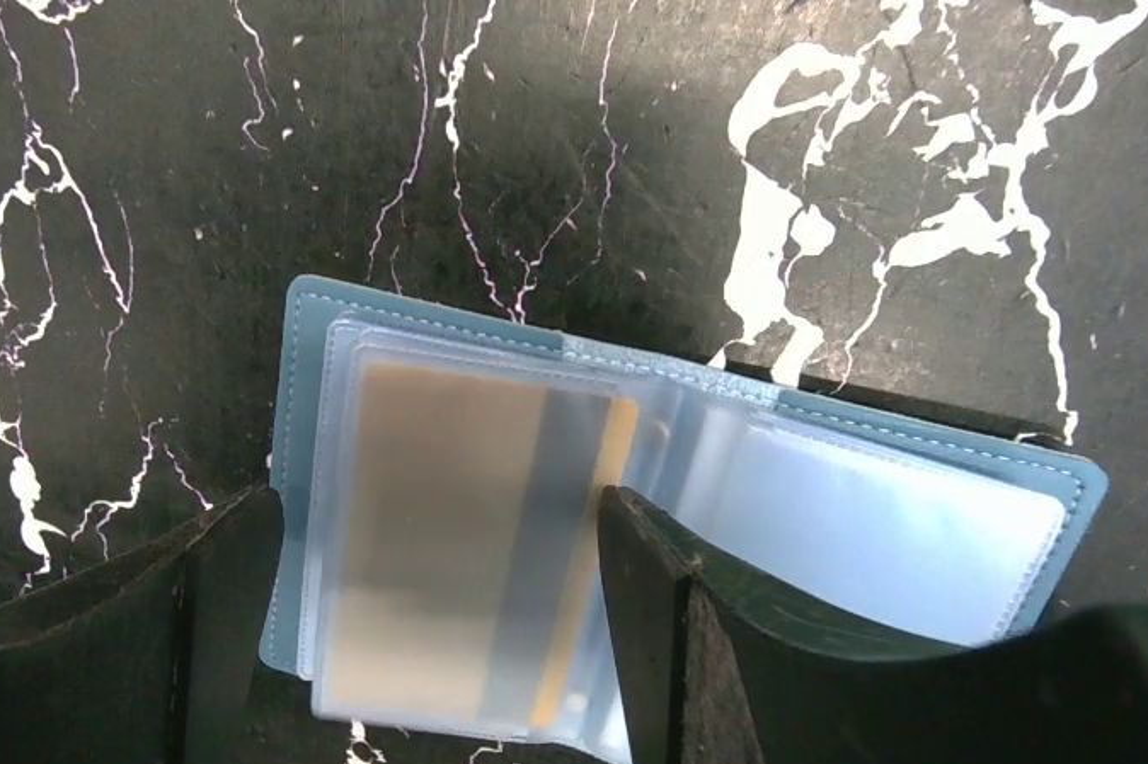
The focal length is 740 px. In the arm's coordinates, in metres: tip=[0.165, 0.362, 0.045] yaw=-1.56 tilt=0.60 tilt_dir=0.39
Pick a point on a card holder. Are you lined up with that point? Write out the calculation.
Card holder: pixel (464, 421)
Spot straight below the gripper: (444, 488)
Gap right in the image ≈ 0.004 m
Gap up in the image ≈ 0.015 m
Image right, in the arm's axes = (cos(yaw), sin(yaw)) = (cos(-1.56), sin(-1.56)) = (0.011, -1.000)
Image up, in the arm's axes = (-sin(yaw), cos(yaw)) = (1.000, 0.011)
Move = gap right × image right + gap up × image up = 0.004 × (0.011, -1.000) + 0.015 × (1.000, 0.011) = (0.015, -0.004) m
Target = tip + move = (0.165, 0.362) + (0.015, -0.004) = (0.180, 0.358) m
Length of the move = √(0.015² + (-0.004)²) = 0.016 m
Lined up (within 0.02 m)? 0.016 < 0.02, so yes
